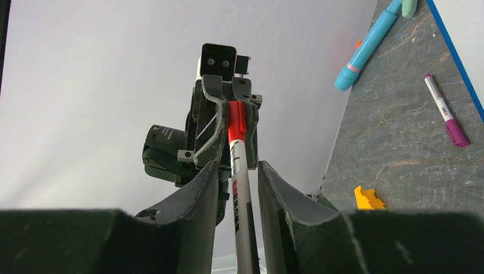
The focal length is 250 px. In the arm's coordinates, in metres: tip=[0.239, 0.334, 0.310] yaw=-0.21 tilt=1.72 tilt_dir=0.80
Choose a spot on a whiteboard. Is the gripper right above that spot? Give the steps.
Whiteboard: at (458, 14)
Going straight down, the gripper lands at: (238, 166)
Gap right in the picture ≈ 0.146 m
Gap up in the picture ≈ 0.099 m
Picture right, in the arm's axes = (cos(yaw), sin(yaw)) = (cos(-0.21), sin(-0.21)) = (0.978, -0.208)
Picture up, in the arm's axes = (-sin(yaw), cos(yaw)) = (0.208, 0.978)
Move = gap right · picture right + gap up · picture up = 0.146 · (0.978, -0.208) + 0.099 · (0.208, 0.978) = (0.163, 0.066) m
Target = tip + move = (0.239, 0.334) + (0.163, 0.066) = (0.402, 0.400) m
Distance to move = √(0.163² + 0.066²) = 0.176 m
Lined up (within 0.02 m)? 0.176 ≥ 0.02, so no
